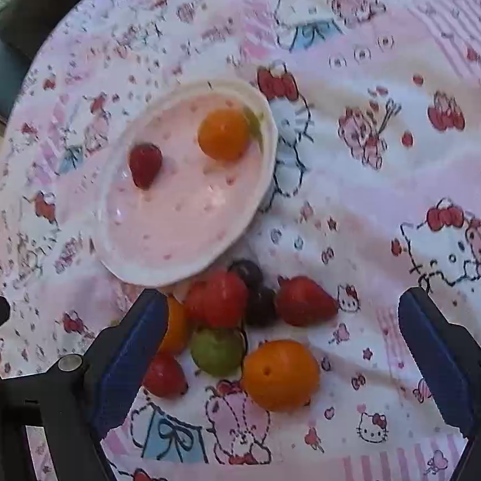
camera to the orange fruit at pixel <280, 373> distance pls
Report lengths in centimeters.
16.3cm
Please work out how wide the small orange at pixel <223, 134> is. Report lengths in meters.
0.044m
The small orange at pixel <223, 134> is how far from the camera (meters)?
0.264m
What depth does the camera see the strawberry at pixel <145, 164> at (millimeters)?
300mm
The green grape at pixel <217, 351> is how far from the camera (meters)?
0.196m
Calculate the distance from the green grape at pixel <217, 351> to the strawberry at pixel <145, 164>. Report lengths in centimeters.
18.7cm
